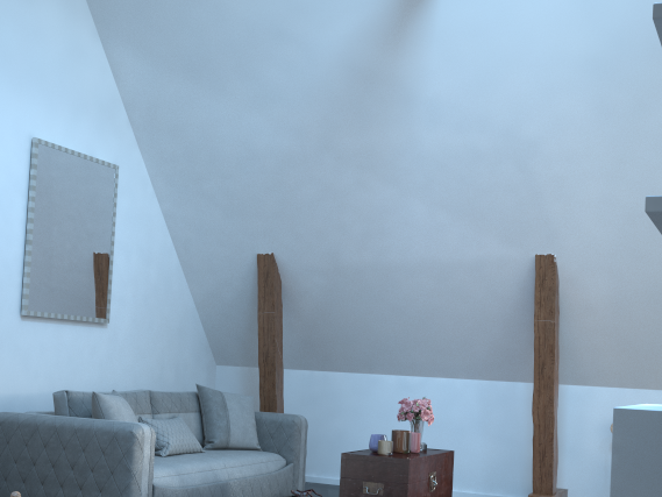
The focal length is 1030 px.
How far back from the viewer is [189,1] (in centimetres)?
719

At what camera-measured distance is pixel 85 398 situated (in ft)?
20.9

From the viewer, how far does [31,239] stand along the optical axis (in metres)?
6.83

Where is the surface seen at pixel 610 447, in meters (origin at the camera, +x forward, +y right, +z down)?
(7.79, 2.11, 1.51)

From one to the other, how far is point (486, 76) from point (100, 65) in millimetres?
2830

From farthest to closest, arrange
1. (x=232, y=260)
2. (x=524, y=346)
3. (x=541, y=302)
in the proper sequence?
1. (x=232, y=260)
2. (x=524, y=346)
3. (x=541, y=302)

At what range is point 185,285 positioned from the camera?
8705 mm

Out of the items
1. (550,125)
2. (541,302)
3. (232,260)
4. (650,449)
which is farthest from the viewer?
(232,260)

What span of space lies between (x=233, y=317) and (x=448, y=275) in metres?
2.02

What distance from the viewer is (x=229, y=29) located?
7.21 metres

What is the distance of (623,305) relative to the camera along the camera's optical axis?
24.3ft

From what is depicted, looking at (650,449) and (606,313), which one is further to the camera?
(606,313)

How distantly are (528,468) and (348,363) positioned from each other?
170 centimetres

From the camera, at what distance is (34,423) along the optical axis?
19.7 ft

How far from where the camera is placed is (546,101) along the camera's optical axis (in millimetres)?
6732

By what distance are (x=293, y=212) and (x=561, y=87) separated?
2.27 meters

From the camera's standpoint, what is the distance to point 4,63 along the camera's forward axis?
6656mm

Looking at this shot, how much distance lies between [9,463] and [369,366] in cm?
340

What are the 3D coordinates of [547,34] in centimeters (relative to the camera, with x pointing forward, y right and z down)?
(648, 133, -131)

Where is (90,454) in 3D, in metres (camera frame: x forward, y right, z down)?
(5.80, -1.38, 1.18)

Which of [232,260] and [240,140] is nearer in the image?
[240,140]

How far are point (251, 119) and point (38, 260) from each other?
184cm

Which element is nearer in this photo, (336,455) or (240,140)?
(240,140)
